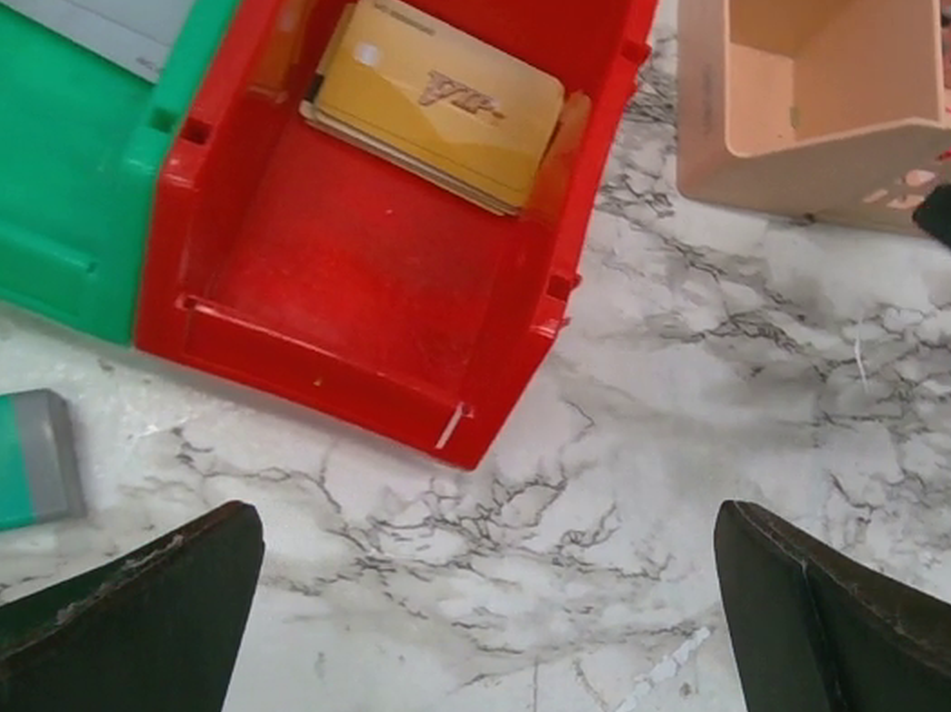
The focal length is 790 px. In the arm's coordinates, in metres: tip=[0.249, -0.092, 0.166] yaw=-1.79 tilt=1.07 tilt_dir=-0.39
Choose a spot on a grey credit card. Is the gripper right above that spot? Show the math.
Grey credit card: pixel (118, 13)
Where the gripper would land: (386, 538)
Error right in the image ~ -0.106 m
Error up in the image ~ 0.191 m
Image right, in the arm's axes = (cos(yaw), sin(yaw)) = (cos(-1.79), sin(-1.79)) = (-0.217, -0.976)
Image up, in the arm's axes = (-sin(yaw), cos(yaw)) = (0.976, -0.217)
Move = error right * image right + error up * image up = -0.106 * (-0.217, -0.976) + 0.191 * (0.976, -0.217) = (0.209, 0.062) m
Goal = tip + move = (0.249, -0.092) + (0.209, 0.062) = (0.458, -0.030) m
Length of the move = sqrt(0.209**2 + 0.062**2) = 0.218 m
Lined up (within 0.02 m)? 0.218 >= 0.02, so no
